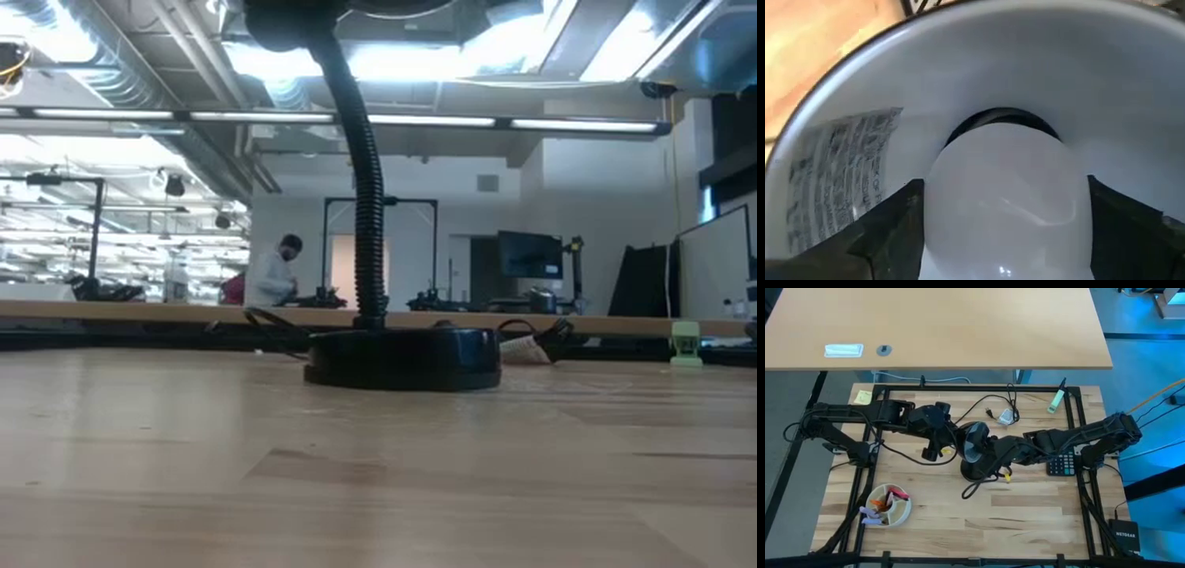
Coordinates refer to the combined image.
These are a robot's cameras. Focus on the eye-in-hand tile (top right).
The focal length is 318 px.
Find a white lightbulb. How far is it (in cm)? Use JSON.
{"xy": [1007, 208], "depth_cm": 9.2}
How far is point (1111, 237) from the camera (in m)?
0.080
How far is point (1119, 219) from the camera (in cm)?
7.6
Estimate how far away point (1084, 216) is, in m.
0.089
